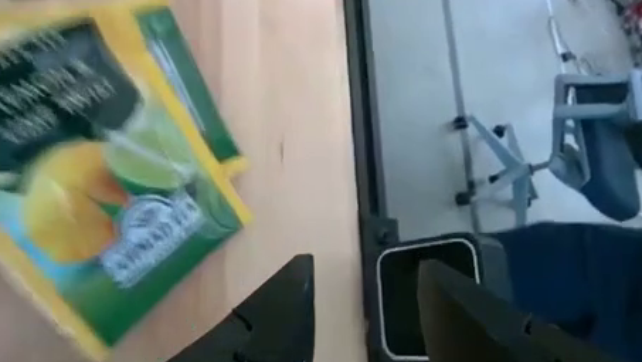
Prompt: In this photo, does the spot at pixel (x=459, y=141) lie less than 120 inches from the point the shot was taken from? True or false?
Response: True

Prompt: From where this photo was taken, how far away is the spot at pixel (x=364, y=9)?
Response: About 9.7 inches

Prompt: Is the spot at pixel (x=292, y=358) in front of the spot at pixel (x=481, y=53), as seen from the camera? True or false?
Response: True

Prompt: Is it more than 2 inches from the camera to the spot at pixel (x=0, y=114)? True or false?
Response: True

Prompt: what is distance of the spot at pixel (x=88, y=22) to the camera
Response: About 5.4 inches

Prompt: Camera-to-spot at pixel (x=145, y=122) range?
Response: About 5.5 inches

